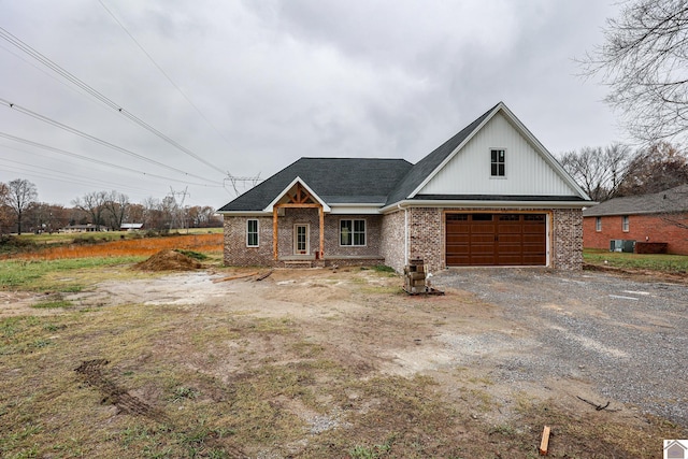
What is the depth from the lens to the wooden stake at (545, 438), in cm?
281.1
